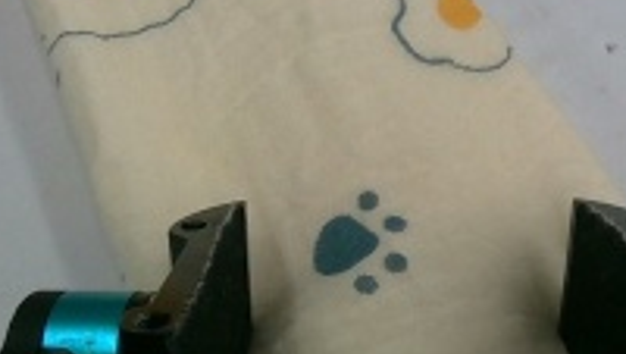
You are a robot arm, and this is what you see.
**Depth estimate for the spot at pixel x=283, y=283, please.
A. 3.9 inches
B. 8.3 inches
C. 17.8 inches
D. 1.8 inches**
A.

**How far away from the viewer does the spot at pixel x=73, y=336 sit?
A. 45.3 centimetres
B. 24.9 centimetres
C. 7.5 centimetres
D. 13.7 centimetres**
C.

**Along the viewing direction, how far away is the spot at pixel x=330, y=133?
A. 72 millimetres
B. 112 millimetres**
B.

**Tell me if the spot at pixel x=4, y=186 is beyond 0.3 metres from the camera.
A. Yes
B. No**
B.

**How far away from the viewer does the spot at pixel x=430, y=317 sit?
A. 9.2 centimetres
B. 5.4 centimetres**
A.

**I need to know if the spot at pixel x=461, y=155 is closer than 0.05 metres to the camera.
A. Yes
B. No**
B.

